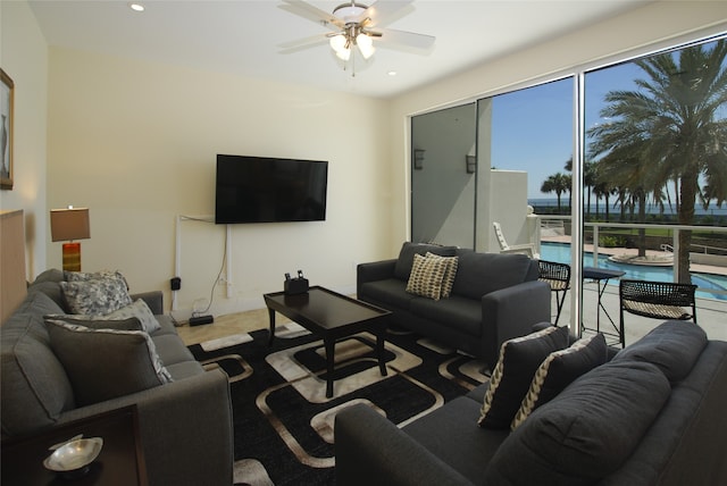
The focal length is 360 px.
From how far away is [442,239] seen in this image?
17.1 feet

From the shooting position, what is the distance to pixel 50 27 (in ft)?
10.2

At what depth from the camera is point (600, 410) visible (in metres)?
0.91

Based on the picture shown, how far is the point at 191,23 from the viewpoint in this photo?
3076 mm

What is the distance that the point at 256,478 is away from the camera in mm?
1800

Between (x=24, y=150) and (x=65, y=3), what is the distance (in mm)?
1163

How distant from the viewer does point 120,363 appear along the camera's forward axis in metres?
1.44

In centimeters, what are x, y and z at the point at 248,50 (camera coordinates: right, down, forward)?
(-116, -194, 365)

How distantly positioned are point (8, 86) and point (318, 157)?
323cm

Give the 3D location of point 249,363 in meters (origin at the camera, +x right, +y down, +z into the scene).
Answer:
(-0.96, 1.02, 3.06)

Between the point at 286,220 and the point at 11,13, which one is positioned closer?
the point at 11,13

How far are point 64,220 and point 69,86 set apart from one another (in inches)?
58.8

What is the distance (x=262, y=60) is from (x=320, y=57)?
0.64m

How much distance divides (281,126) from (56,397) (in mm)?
3993

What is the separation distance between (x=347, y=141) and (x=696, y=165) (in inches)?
152

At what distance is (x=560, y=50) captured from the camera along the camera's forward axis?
349cm

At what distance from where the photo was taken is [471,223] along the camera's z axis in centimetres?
465

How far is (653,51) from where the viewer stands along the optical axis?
3006 mm

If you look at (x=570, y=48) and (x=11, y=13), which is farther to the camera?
(x=570, y=48)

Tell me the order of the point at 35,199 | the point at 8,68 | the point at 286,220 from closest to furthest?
the point at 8,68
the point at 35,199
the point at 286,220

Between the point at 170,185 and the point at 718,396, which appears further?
the point at 170,185

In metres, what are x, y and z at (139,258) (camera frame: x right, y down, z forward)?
(-2.44, 0.17, 3.94)

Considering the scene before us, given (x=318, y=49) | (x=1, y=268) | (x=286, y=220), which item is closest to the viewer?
(x=1, y=268)
